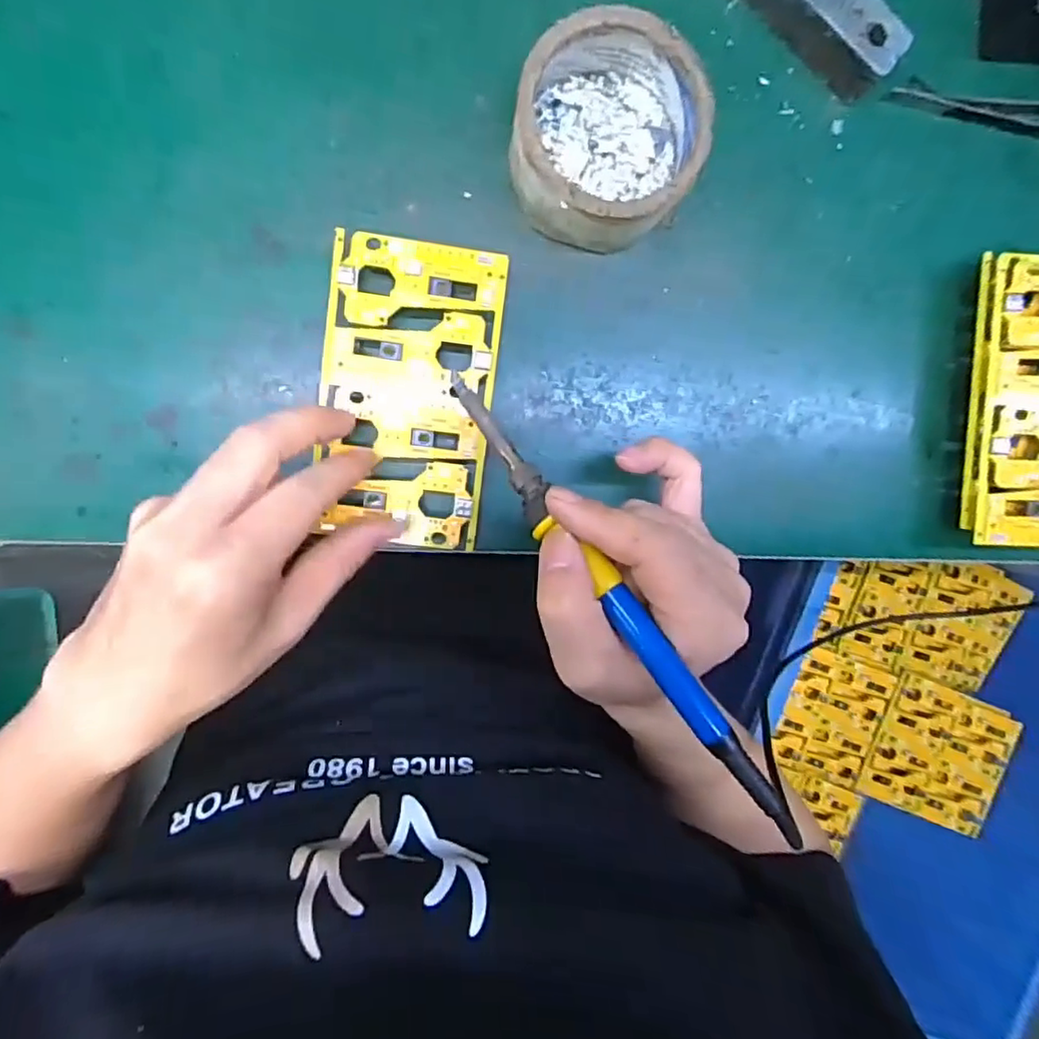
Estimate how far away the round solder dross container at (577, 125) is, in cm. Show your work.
Edge pixels: (607, 4), (607, 254)
Physical size ≈ 11.5 cm
Apparent size = 254 − 4 = 250 px
Focal length ≈ 620 px
Distance = focal length × physical size / apparent size = 620 × 11.5 / 250 = 28.5 cm
